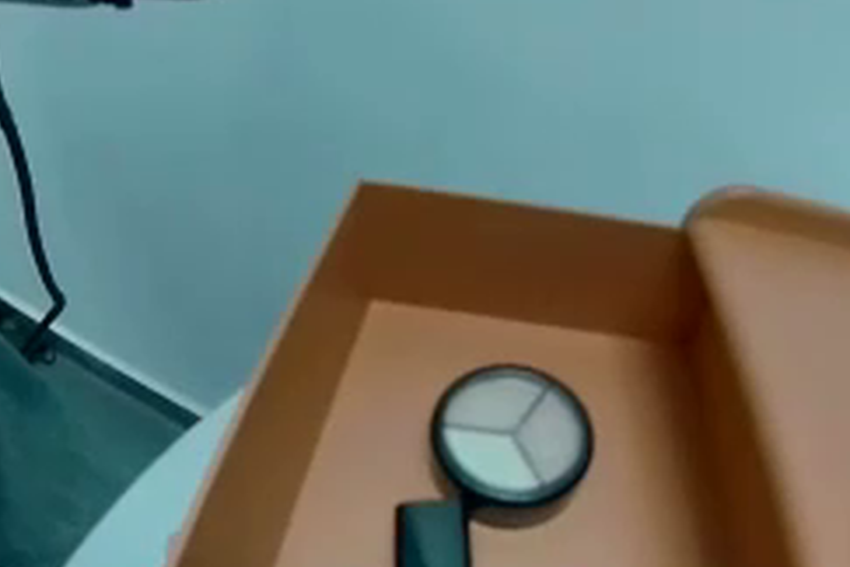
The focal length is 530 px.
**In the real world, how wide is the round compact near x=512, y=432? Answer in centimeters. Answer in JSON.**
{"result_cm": 4.9}

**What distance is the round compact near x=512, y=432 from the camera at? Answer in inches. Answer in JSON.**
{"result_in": 6.2}

